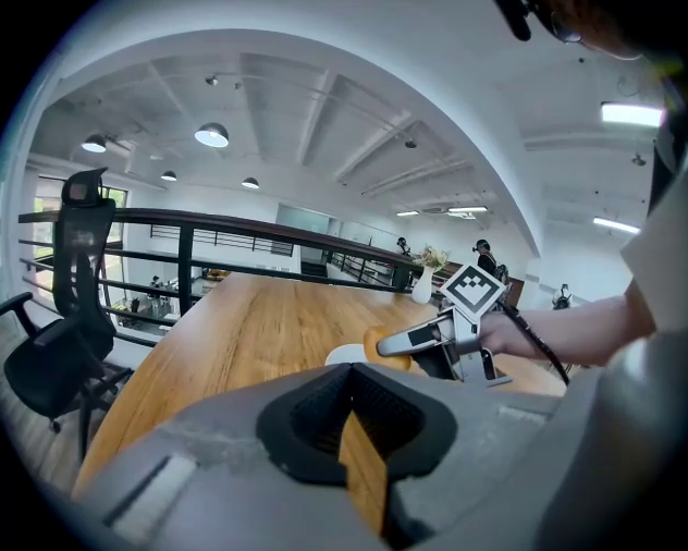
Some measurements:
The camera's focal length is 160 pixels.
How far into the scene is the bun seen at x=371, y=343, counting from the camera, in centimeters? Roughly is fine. 24 cm
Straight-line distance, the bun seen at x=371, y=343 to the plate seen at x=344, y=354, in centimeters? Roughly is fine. 9 cm
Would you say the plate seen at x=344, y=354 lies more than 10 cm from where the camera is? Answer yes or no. yes
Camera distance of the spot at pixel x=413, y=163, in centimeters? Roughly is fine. 343 cm
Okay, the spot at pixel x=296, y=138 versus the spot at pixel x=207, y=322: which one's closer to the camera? the spot at pixel x=207, y=322
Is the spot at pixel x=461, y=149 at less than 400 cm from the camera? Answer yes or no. yes
